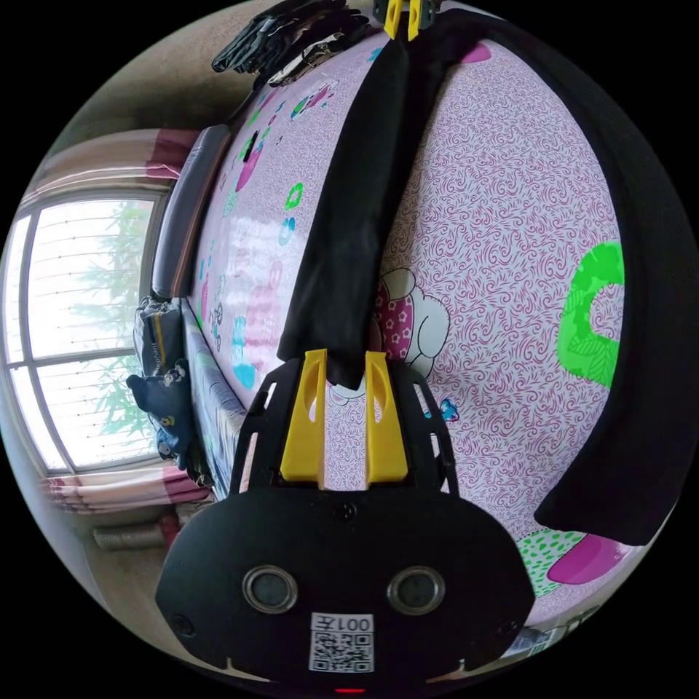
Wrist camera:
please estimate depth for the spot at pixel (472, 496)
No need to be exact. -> That's 6 inches.
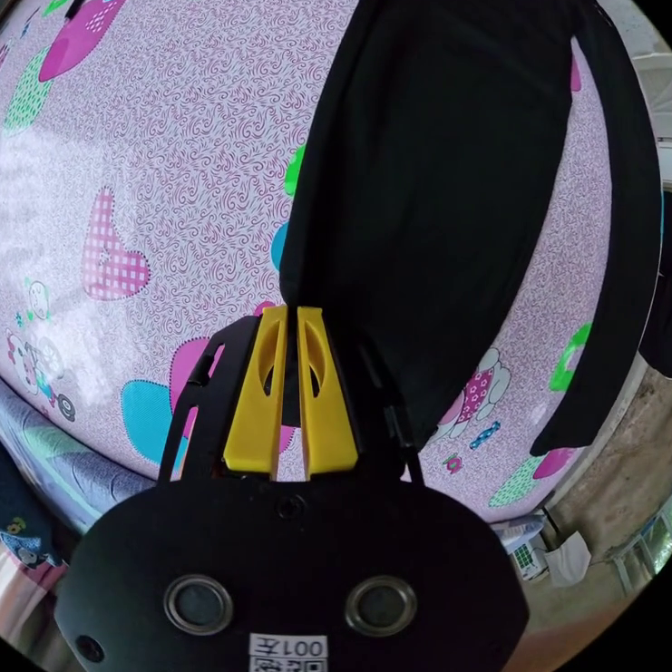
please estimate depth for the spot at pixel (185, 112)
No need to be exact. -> That's 6 inches.
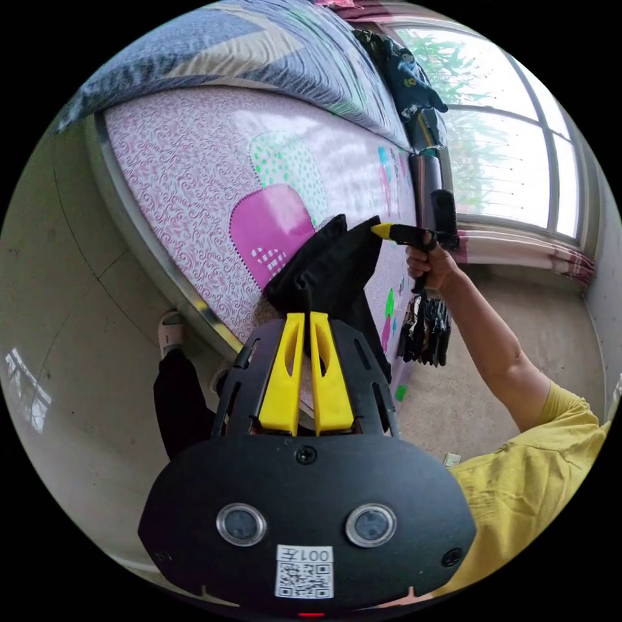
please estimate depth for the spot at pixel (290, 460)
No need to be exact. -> That's 2 inches.
